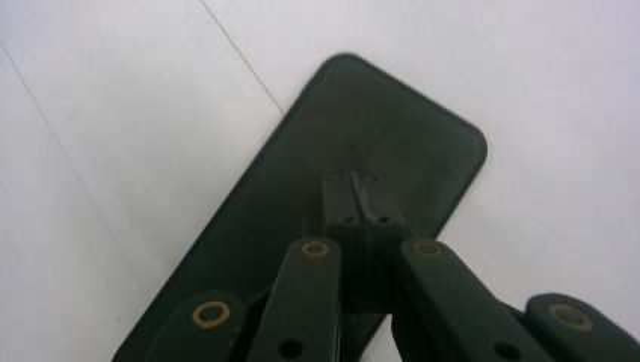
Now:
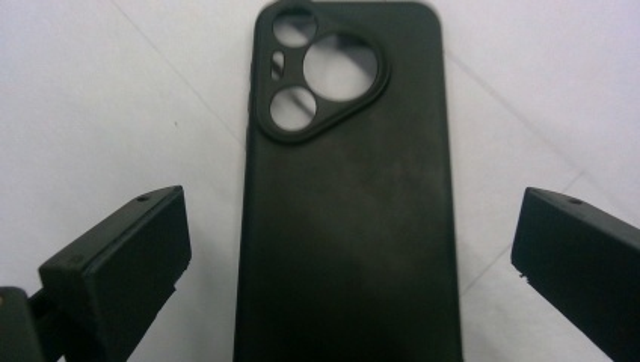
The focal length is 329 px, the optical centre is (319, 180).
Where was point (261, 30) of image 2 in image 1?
[207, 239]
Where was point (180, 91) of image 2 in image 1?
[125, 279]
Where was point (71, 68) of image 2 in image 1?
[23, 237]
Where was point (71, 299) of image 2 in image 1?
on the gripper
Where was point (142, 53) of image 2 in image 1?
[93, 229]
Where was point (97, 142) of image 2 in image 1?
[38, 324]
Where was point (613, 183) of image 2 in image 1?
out of view
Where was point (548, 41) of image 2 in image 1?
[522, 275]
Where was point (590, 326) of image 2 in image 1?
on the gripper
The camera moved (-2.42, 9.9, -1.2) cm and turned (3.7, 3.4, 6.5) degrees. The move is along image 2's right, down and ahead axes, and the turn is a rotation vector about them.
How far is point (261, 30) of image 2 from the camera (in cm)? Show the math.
Same point in image 1: (207, 239)
Lens distortion: small
Without the rotation = (207, 239) rotated by (-3.7, -3.4, -6.5) degrees = (192, 277)
Disparity in y = 277 - 30 = 247 px
Pixels from centre = 277 - 180 = 97 px
Depth = (focal length * move down - pixels from centre * move ahead) / disparity = (329 * 9.9 - 97 * (-1.2)) / 247 = (3257.1 - (-116.4)) / 247 = 3373.5 / 247 = 13.7 cm
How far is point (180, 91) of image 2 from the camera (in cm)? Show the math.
Same point in image 1: (125, 279)
Lens distortion: small
Without the rotation = (125, 279) rotated by (-3.7, -3.4, -6.5) degrees = (107, 331)
Disparity in y = 331 - 91 = 240 px
Pixels from centre = 331 - 180 = 151 px
Depth = (focal length * move down - pixels from centre * move ahead) / disparity = (329 * 9.9 - 151 * (-1.2)) / 240 = (3257.1 - (-181.2)) / 240 = 3438.3 / 240 = 14.3 cm
